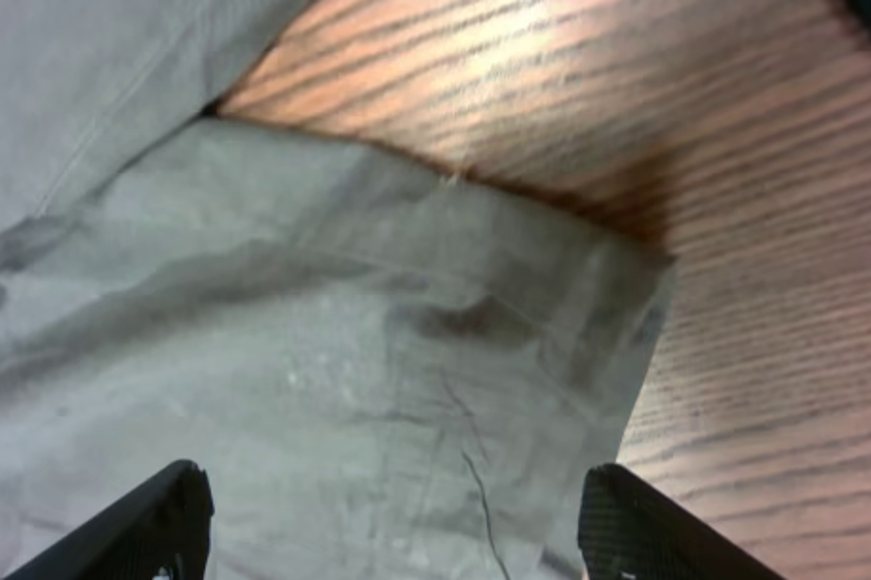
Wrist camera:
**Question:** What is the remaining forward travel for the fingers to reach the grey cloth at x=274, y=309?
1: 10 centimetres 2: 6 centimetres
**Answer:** 1

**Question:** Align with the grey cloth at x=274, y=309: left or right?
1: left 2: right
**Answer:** 1

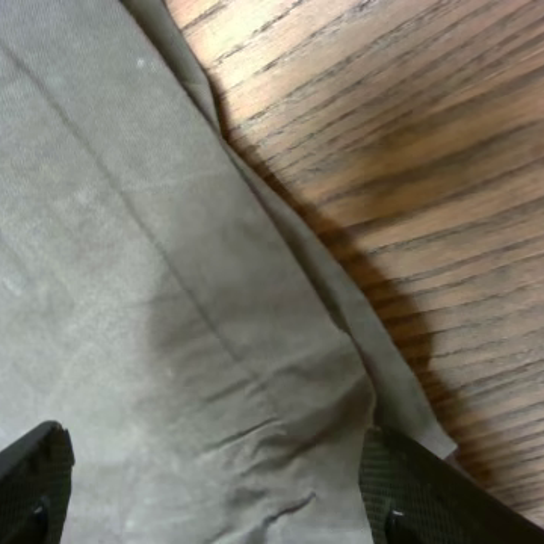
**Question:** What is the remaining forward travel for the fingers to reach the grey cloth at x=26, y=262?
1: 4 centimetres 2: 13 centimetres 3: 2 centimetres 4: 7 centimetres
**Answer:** 4

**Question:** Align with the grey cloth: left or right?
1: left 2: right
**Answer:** 1

